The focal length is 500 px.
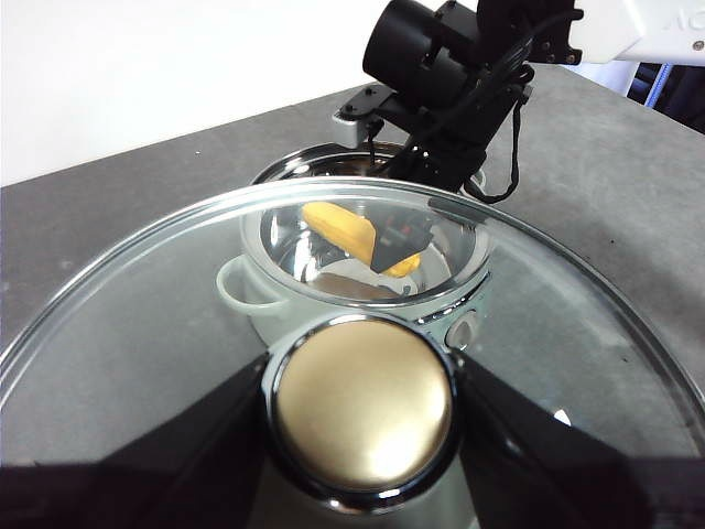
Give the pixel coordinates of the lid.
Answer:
[166,320]

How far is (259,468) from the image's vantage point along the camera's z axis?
0.11 metres

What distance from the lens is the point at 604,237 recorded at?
654 millimetres

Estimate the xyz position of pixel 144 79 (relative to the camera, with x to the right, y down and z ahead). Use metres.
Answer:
(-0.305, -0.263, 0.712)

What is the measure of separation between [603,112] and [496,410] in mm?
934

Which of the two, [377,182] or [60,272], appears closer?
[377,182]

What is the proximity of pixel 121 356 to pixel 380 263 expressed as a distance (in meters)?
0.11

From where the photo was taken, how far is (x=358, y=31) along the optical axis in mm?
868

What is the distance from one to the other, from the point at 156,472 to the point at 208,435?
0.01 metres

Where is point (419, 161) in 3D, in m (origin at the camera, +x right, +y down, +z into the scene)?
(0.046, -0.082, 0.396)

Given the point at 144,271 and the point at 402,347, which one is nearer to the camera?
the point at 402,347

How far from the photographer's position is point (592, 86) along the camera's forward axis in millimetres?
954

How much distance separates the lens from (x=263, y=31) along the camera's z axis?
769mm

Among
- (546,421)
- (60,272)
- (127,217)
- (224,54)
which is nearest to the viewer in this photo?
(546,421)

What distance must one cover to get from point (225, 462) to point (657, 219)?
2.413 feet

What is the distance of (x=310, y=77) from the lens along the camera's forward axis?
868mm

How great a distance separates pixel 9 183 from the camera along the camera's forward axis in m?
0.69

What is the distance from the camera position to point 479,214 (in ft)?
0.66
